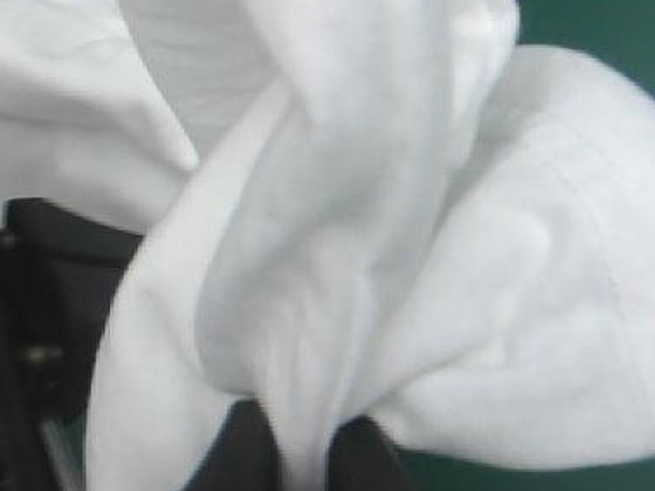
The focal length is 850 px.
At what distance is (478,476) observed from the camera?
0.803ft

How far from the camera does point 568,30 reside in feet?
0.767

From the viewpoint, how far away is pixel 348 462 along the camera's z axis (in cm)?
9.9

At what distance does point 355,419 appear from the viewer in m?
0.111

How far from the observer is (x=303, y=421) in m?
0.107

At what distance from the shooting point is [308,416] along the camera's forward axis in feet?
0.351

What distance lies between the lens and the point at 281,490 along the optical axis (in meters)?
0.102

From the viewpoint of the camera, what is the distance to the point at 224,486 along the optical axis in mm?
93
